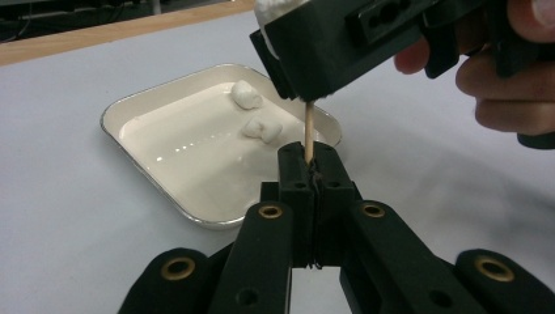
In the real world, how long is the white marshmallow located at <262, 127>?
(A) 2.8 cm (B) 1.2 cm (C) 1.8 cm (D) 0.7 cm
A
